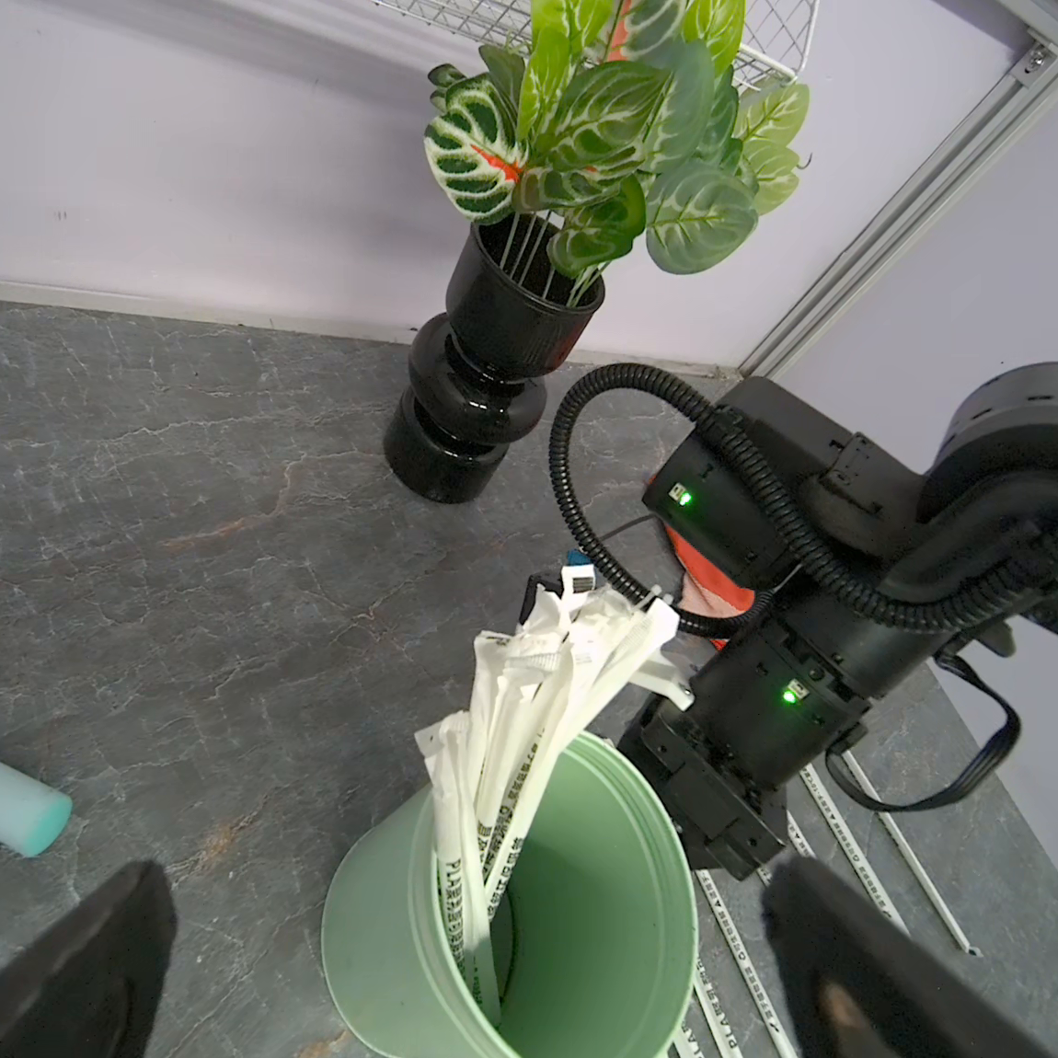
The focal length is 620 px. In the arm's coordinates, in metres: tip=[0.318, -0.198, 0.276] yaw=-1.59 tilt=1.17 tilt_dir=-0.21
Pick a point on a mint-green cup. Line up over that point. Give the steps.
Mint-green cup: at (600, 841)
Going straight down, the gripper lands at: (235, 1005)
Gap right in the image ≈ 0.118 m
Gap up in the image ≈ 0.047 m
Image right, in the arm's axes = (cos(yaw), sin(yaw)) = (cos(-1.59), sin(-1.59)) = (-0.019, -1.000)
Image up, in the arm's axes = (-sin(yaw), cos(yaw)) = (1.000, -0.019)
Move = gap right × image right + gap up × image up = 0.118 × (-0.019, -1.000) + 0.047 × (1.000, -0.019) = (0.045, -0.119) m
Target = tip + move = (0.318, -0.198) + (0.045, -0.119) = (0.363, -0.317) m
Length of the move = √(0.045² + (-0.119)²) = 0.127 m
Lined up already (within 0.02 m)? 0.127 ≥ 0.02, so no
